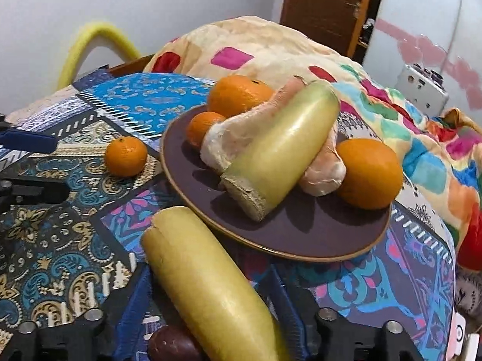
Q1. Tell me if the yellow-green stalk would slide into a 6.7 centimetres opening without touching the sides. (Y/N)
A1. Y.

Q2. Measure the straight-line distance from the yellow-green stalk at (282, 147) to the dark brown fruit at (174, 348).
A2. 11.8 centimetres.

